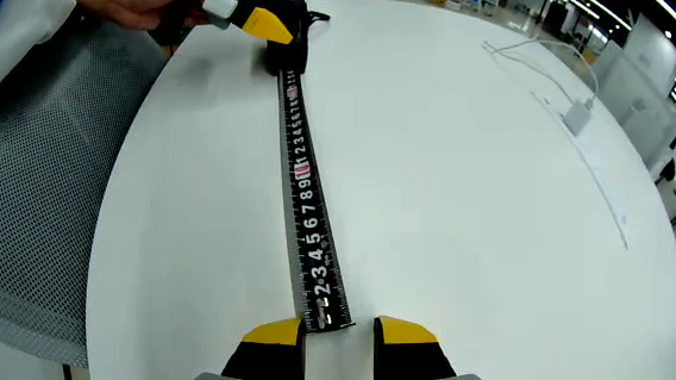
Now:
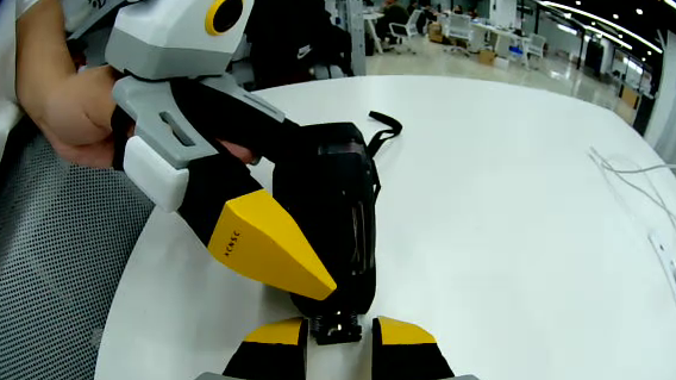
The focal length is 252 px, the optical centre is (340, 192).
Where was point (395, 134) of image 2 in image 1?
[324, 20]
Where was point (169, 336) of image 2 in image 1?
[187, 105]
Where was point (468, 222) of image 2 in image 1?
[364, 49]
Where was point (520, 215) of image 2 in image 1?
[401, 50]
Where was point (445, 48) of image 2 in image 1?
out of view
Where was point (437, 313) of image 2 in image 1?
[343, 74]
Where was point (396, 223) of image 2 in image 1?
[322, 49]
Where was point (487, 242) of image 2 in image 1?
[375, 55]
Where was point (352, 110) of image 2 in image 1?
hidden
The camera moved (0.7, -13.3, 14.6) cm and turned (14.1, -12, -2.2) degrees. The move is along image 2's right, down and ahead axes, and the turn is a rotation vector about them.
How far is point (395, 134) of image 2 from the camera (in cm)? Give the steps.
In image 1: (324, 20)
Lens distortion: too large to triangulate
Estimated depth ≈ 27.6 cm
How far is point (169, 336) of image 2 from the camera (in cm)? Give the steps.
In image 1: (187, 105)
Lens distortion: too large to triangulate
Estimated depth ≈ 11.9 cm
